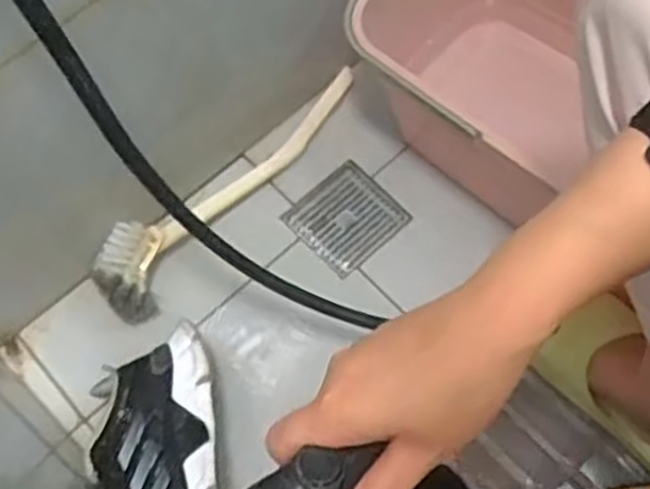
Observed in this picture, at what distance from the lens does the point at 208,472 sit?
70.2 centimetres

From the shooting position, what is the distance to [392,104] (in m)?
0.901

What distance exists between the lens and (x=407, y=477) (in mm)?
358

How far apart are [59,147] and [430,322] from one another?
523 mm

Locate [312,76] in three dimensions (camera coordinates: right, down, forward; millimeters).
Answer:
(-13, -192, 940)

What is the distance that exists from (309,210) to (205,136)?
13.6 centimetres

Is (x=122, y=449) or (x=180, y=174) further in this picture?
(x=180, y=174)

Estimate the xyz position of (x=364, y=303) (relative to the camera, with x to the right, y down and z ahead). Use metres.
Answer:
(0.043, 0.062, 0.857)

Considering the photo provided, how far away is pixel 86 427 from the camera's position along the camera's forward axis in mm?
847

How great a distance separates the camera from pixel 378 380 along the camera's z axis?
352 mm

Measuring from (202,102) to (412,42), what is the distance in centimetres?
29.0

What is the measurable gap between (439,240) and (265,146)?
0.757ft

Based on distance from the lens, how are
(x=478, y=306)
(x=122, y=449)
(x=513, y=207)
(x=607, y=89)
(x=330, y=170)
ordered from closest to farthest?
1. (x=478, y=306)
2. (x=607, y=89)
3. (x=122, y=449)
4. (x=513, y=207)
5. (x=330, y=170)

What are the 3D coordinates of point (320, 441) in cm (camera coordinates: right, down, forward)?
(-0.1, 8.7, 36.4)

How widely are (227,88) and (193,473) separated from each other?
15.26 inches

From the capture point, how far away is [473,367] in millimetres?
337

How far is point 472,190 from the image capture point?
34.00 inches

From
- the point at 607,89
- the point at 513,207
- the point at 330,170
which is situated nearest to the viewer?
the point at 607,89

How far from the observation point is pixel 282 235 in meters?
0.892

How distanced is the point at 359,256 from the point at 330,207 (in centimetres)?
6.9

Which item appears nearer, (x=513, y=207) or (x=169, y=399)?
(x=169, y=399)

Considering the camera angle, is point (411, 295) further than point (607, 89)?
Yes

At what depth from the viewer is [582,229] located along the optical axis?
0.320 m
